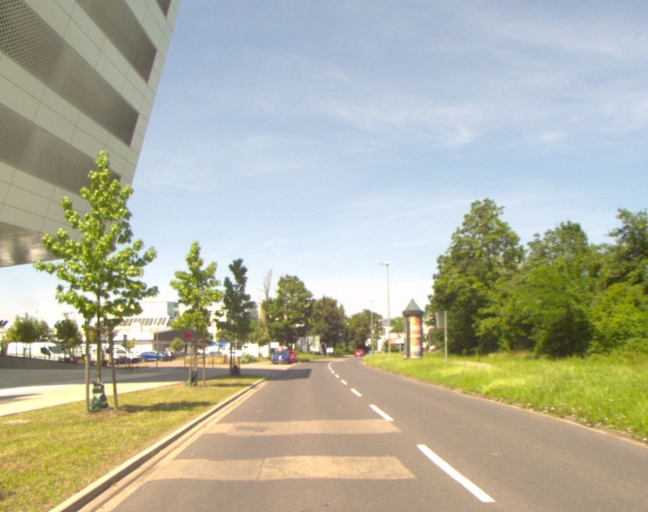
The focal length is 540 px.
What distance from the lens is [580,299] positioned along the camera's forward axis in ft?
122

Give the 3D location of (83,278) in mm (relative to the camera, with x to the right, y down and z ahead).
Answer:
(-4888, 468, 10661)

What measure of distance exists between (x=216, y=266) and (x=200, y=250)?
888 mm

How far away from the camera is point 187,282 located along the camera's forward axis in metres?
19.8

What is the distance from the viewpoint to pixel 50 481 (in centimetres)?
588

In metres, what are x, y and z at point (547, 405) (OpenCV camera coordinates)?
(5.10, 3.45, 12.27)

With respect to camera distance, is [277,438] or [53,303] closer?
[277,438]

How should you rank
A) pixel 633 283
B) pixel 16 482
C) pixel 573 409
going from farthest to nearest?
pixel 633 283
pixel 573 409
pixel 16 482

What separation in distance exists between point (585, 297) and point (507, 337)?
50.9 ft

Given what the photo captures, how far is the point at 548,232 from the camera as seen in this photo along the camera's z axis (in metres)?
53.9

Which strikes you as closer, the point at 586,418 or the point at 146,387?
the point at 586,418

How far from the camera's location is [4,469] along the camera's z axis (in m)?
6.39

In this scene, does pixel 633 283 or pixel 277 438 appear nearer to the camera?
pixel 277 438

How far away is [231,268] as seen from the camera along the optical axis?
94.4 feet

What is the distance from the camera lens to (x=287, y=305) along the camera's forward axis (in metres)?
65.2

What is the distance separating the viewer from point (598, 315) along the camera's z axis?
1451 inches

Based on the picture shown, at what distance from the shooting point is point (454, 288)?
64.3m

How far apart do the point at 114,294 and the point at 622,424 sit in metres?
10.3

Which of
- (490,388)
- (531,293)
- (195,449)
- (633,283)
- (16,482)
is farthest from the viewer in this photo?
(531,293)

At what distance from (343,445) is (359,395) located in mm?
7868

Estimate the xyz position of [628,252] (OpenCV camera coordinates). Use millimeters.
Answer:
(21802, 41, 40953)

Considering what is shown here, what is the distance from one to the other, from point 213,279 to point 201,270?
21.8 inches

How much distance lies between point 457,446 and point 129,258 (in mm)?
7681
